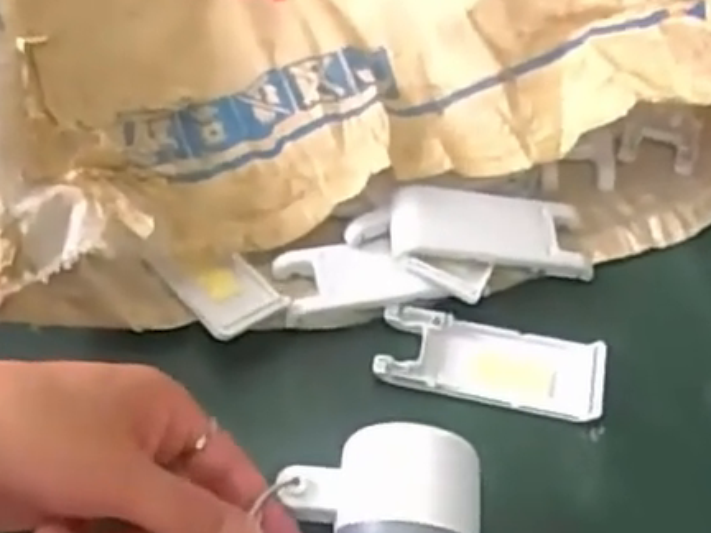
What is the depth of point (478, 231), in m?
0.49
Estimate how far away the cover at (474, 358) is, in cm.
47.7
